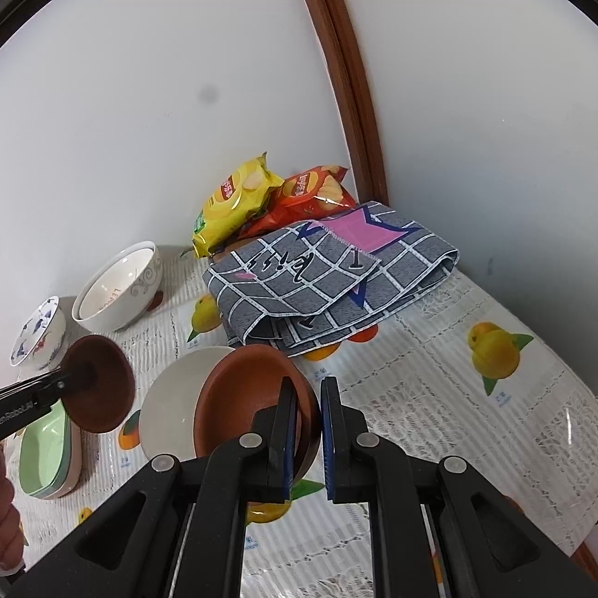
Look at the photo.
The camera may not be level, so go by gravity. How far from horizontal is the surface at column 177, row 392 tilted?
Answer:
62 degrees
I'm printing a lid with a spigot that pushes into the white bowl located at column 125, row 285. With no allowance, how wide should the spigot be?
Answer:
7.5 inches
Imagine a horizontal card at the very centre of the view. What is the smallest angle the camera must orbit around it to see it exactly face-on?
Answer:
48 degrees
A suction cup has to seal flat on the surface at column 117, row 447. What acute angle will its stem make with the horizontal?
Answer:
90 degrees
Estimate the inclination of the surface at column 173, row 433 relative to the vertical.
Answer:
28 degrees
